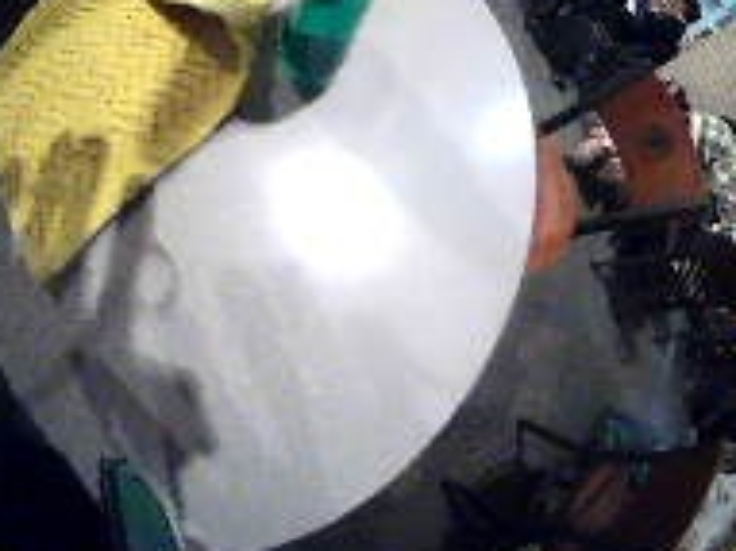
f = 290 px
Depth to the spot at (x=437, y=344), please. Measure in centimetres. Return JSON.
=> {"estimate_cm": 17.5}
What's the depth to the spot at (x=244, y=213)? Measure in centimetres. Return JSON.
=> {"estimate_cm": 14.6}
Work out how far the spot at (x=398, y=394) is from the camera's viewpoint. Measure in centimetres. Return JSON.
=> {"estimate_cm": 16.6}
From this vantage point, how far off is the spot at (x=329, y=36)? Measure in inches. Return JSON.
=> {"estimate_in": 4.5}
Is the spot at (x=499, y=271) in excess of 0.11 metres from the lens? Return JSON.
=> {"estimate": true}
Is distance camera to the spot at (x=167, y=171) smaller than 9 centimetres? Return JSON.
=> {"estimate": false}
